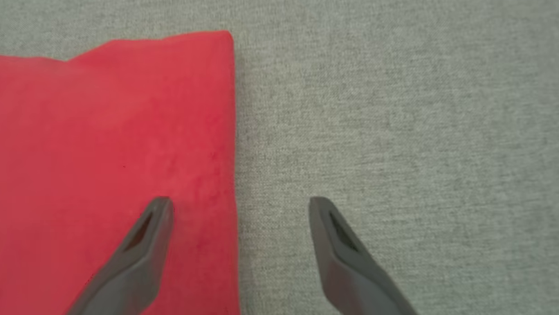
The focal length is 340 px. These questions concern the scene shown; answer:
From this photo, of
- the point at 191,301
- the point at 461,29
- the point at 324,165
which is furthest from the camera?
the point at 461,29

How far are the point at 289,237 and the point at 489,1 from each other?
0.145 metres

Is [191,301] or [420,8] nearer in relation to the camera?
[191,301]

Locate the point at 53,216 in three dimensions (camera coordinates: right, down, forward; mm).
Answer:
(-83, 22, 115)

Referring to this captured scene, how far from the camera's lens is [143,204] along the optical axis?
0.400 ft

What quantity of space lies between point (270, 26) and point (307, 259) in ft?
0.363

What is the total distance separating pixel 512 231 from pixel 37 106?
19.3 cm

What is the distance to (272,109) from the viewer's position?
0.509 feet

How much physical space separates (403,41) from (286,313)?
0.424ft

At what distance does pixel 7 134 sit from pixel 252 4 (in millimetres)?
129

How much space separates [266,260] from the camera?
0.438 feet

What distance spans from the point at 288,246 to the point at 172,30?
12.1 centimetres

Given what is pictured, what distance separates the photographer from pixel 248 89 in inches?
6.26

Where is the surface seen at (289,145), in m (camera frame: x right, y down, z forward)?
(0.004, -0.005, 0.149)

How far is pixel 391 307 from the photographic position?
7.1 centimetres

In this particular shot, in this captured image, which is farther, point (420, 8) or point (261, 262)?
point (420, 8)

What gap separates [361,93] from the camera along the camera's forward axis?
6.21 inches

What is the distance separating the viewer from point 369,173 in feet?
0.476

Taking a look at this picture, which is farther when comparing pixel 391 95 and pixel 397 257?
pixel 391 95

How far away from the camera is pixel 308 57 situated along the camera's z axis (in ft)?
0.541

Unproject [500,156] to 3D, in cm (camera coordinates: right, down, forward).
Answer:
(8.6, 0.0, 14.8)

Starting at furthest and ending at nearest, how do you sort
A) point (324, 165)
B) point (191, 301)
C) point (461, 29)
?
point (461, 29) → point (324, 165) → point (191, 301)

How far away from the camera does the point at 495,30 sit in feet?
0.558
